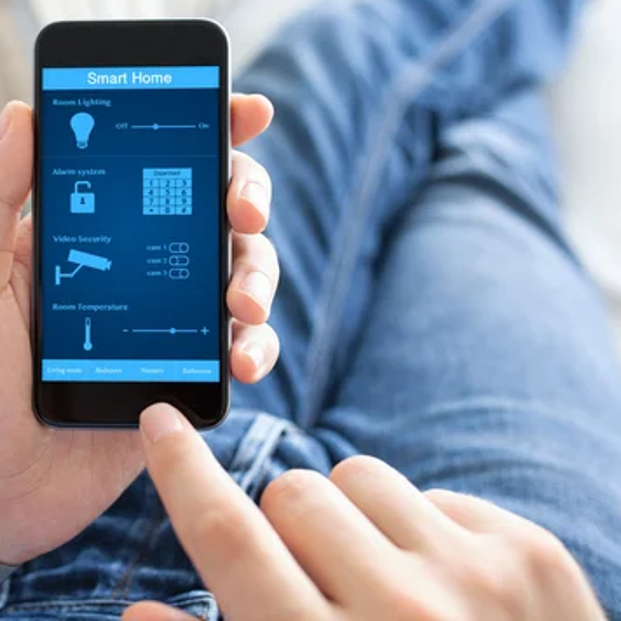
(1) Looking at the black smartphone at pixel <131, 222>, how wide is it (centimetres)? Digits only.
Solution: 6.7
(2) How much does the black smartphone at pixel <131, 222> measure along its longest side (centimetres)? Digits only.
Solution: 14.0
